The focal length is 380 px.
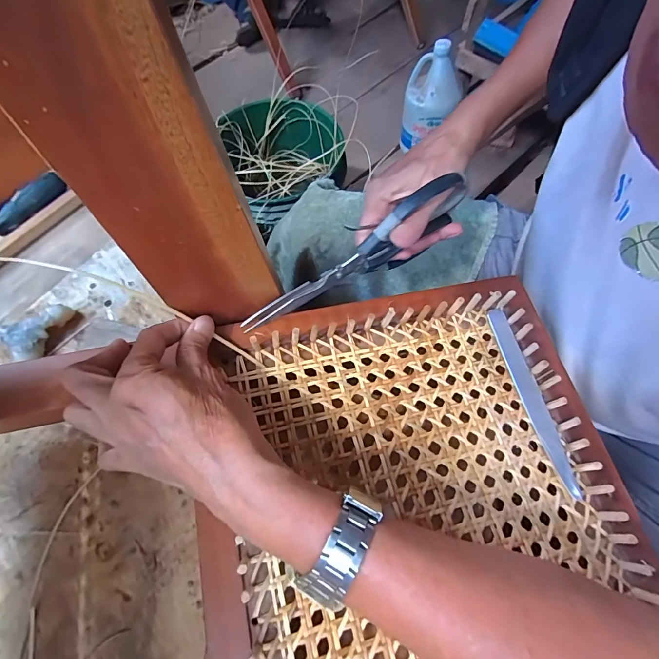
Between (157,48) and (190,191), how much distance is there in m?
0.06

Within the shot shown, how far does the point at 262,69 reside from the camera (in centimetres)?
161.6

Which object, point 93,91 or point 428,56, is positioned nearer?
point 93,91

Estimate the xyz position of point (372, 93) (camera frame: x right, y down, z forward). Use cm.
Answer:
(16.0, -87.6, 141.1)

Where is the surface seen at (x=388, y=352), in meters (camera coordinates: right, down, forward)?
(0.047, 0.019, 0.305)

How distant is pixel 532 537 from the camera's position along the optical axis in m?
0.26

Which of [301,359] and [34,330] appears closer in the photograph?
[301,359]

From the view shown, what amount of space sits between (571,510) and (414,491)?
111 millimetres

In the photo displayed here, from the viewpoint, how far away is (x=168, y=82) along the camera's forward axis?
13.9cm

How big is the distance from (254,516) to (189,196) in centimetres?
16.2

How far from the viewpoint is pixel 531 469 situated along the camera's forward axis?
274mm

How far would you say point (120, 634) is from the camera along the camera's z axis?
0.28 m

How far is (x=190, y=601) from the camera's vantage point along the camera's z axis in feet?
0.95

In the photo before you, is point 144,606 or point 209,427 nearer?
point 209,427

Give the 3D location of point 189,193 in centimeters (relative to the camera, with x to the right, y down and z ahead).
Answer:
(-6.9, -6.7, 18.6)

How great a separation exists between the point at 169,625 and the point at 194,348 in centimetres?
21.2

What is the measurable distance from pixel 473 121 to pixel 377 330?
0.19m

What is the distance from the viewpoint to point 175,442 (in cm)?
20.1

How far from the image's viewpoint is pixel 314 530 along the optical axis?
0.597ft

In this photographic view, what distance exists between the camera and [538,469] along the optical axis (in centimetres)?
27.5

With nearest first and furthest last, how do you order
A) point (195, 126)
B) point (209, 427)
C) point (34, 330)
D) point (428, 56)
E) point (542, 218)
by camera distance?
point (195, 126)
point (209, 427)
point (542, 218)
point (34, 330)
point (428, 56)

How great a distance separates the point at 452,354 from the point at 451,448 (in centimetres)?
7.4

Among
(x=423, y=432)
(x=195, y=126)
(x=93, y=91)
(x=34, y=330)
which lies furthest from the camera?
(x=34, y=330)
